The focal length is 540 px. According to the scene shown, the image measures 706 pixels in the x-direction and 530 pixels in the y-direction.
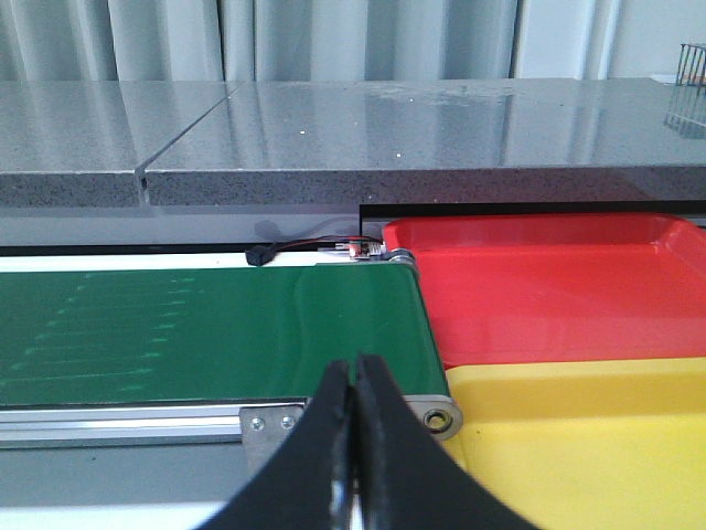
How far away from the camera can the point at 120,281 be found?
15.67 inches

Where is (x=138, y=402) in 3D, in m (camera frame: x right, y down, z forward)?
(-0.109, 0.078, 0.283)

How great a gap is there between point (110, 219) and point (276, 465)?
56.5cm

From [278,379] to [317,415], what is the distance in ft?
0.708

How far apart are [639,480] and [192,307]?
0.292 m

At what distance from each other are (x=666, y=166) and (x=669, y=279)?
0.115 metres

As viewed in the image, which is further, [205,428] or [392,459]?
[205,428]

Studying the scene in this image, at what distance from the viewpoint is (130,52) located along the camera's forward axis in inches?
43.99

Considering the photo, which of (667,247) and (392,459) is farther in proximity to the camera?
(667,247)

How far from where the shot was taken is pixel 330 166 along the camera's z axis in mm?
561

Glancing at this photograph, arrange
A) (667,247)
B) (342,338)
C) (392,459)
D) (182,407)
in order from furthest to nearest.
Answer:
(667,247) > (342,338) > (182,407) > (392,459)

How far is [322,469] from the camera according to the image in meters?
0.073

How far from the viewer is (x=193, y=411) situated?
281 millimetres

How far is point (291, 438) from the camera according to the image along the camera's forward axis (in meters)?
0.082

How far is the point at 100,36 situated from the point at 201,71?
0.698ft

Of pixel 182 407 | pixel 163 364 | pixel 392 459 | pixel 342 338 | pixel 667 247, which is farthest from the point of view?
pixel 667 247

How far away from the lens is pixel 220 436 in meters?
0.289

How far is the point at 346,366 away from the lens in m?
0.111

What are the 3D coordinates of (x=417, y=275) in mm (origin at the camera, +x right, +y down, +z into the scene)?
(51, 17, 406)

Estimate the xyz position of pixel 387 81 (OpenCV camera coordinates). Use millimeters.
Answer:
(84, -376, 1200)

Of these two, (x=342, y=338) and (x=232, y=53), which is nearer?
(x=342, y=338)

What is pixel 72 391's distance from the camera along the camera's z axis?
0.951 ft
